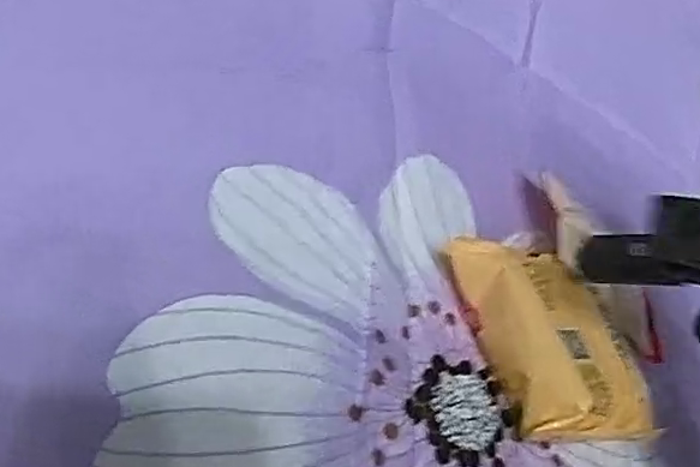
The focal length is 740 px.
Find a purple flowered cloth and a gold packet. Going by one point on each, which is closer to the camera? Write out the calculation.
Purple flowered cloth: pixel (5, 172), depth: about 20.6 cm
Gold packet: pixel (572, 377), depth: about 24.9 cm
Depths: 20.6 < 24.9
Answer: purple flowered cloth
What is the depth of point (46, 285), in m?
0.19
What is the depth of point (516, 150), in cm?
38.1
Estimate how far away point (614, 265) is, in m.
0.25
